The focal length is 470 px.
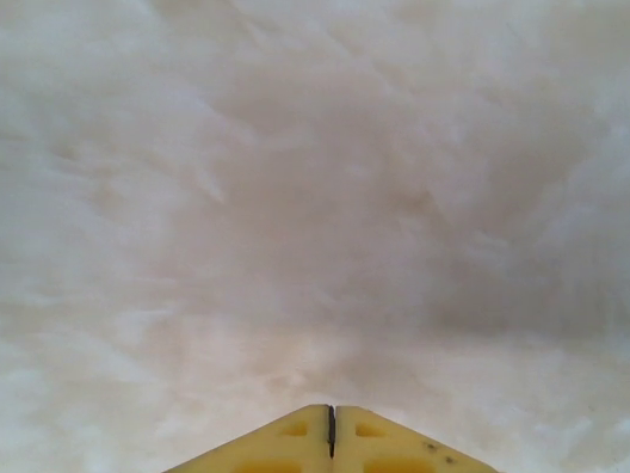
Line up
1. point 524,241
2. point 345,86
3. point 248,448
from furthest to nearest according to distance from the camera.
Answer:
point 345,86 > point 524,241 > point 248,448

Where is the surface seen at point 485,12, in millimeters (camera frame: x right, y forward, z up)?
(74, 203, 97)

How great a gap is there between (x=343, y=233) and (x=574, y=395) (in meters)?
0.108

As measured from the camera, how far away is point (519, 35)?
0.655 feet

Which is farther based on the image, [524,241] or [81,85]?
[81,85]

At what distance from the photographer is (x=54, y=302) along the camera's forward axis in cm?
19.7

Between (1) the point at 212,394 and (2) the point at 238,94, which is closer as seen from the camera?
(1) the point at 212,394

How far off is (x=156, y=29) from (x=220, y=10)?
0.098ft

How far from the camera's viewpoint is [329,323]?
18.5cm

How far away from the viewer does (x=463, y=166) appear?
0.191 metres

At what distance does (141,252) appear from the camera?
19.8 centimetres

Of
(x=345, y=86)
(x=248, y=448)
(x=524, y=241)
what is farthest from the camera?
(x=345, y=86)

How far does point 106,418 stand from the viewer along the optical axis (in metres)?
0.186

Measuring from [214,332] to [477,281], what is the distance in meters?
0.107

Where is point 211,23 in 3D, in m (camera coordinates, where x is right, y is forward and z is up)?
(-0.046, 0.215, 0.095)

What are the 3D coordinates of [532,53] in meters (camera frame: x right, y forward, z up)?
(0.093, 0.198, 0.078)

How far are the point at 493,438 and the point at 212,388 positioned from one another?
0.358 feet

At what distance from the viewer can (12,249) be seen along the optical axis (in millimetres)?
204

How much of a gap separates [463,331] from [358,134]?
91 millimetres

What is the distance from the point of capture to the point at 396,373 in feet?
0.586

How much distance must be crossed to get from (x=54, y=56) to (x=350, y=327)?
181mm

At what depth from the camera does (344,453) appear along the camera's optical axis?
70 mm

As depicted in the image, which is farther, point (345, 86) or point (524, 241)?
point (345, 86)
